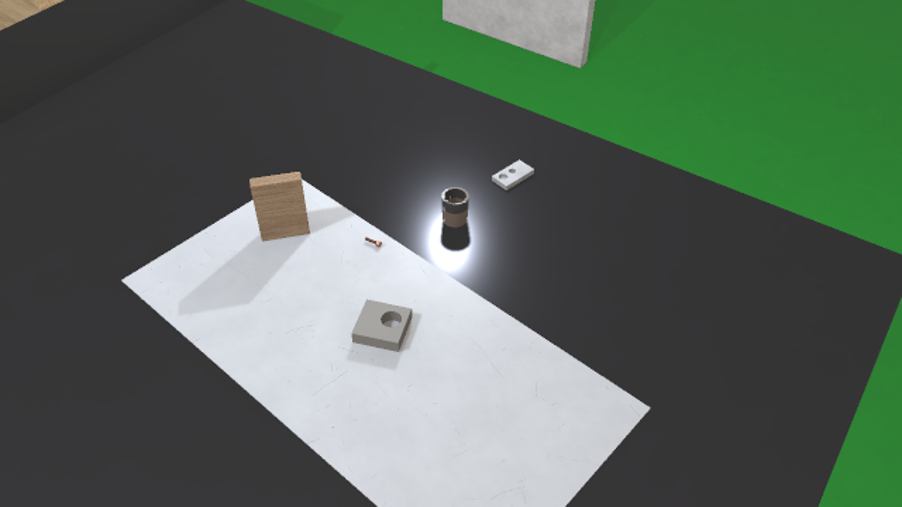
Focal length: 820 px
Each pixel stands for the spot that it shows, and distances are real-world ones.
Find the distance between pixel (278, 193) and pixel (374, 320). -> 9 inches
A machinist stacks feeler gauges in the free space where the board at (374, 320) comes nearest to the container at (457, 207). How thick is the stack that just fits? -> 8 inches
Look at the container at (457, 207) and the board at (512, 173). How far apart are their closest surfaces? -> 3 inches
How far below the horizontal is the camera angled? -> 45°
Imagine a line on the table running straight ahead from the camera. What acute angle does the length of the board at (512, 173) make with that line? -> 47°
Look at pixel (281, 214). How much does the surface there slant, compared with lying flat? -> 90°
